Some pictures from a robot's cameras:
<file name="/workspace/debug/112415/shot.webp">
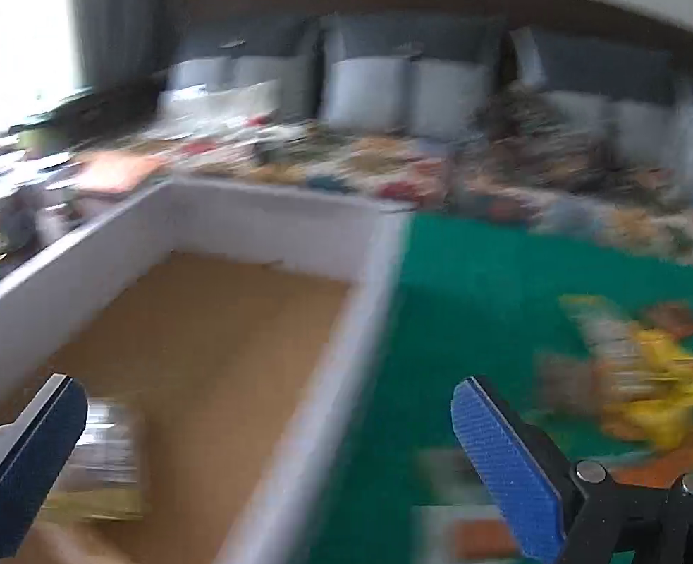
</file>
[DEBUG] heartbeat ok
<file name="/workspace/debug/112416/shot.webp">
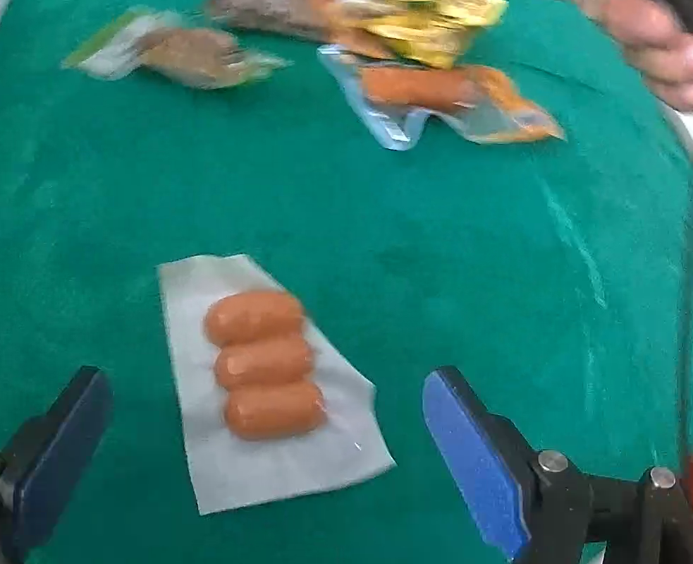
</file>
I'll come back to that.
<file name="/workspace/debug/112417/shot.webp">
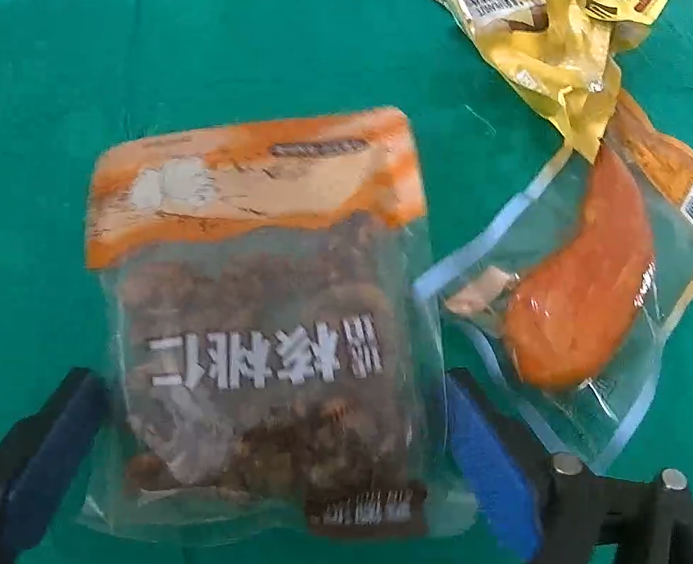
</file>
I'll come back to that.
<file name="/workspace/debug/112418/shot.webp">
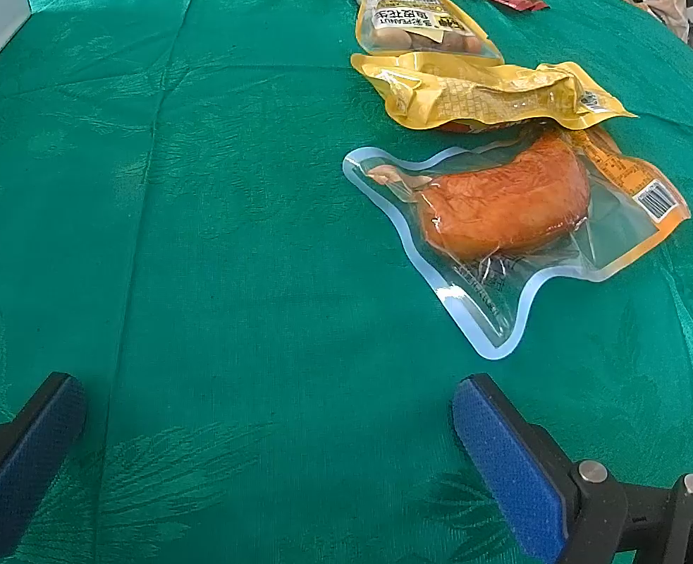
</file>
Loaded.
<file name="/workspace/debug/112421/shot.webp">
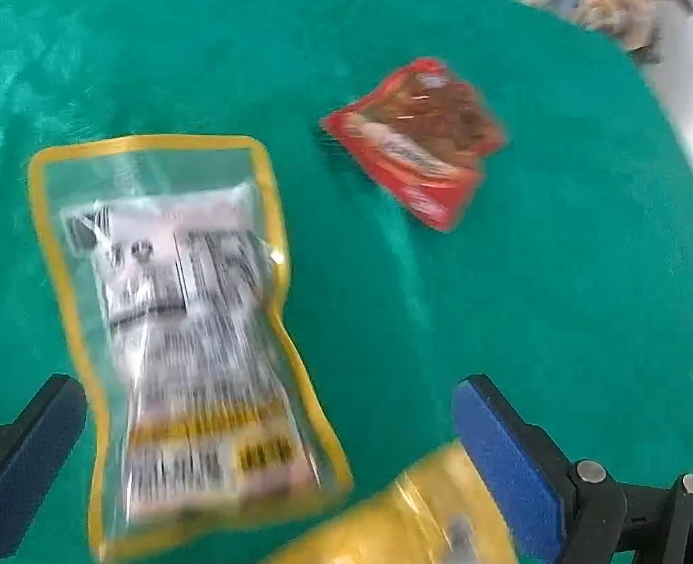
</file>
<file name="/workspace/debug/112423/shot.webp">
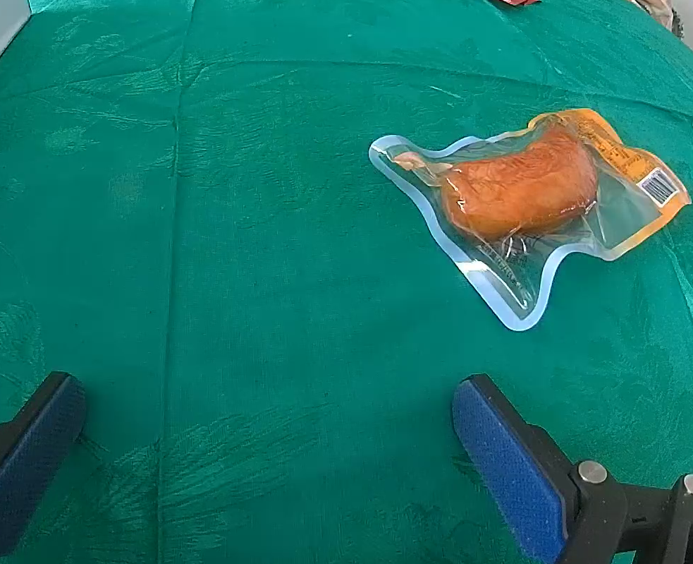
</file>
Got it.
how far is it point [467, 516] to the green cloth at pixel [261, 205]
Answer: Around 12 centimetres
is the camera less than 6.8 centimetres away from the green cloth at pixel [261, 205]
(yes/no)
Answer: No
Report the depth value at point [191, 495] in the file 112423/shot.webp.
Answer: Around 9 centimetres
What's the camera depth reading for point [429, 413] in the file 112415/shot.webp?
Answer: Around 36 centimetres
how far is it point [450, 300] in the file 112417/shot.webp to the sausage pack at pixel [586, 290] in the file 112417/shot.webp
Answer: Around 5 centimetres
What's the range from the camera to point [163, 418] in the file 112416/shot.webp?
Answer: Around 13 centimetres
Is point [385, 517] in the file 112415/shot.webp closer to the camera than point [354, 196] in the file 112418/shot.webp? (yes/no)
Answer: No
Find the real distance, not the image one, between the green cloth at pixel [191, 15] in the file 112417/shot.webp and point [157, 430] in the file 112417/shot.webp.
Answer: Around 17 centimetres
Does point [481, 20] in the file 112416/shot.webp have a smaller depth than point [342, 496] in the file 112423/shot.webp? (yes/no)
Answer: No
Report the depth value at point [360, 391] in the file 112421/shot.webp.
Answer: Around 17 centimetres
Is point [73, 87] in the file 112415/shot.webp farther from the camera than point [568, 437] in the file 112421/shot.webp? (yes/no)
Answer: Yes
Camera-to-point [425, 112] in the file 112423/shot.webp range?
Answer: Around 19 centimetres
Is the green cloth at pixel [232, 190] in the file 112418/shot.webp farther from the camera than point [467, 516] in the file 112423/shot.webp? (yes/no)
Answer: Yes
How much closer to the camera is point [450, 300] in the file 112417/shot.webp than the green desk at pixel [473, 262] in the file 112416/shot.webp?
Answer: 7 centimetres
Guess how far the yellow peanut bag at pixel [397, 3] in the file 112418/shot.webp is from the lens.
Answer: Around 20 centimetres
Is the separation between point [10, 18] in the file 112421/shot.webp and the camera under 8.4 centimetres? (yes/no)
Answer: No
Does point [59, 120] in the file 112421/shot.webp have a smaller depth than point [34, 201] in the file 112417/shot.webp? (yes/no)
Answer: No
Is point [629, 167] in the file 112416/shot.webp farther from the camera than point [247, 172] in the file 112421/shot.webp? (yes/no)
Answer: Yes
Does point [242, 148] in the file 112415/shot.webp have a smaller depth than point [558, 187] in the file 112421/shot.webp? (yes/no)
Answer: No
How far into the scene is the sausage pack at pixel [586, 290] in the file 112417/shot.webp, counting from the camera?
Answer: Around 13 centimetres
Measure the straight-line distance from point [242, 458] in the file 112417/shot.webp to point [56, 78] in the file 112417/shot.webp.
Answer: Around 17 centimetres
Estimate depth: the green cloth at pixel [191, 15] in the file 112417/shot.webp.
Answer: Around 16 centimetres
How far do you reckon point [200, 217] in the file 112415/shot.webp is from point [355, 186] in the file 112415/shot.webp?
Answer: Around 49 centimetres
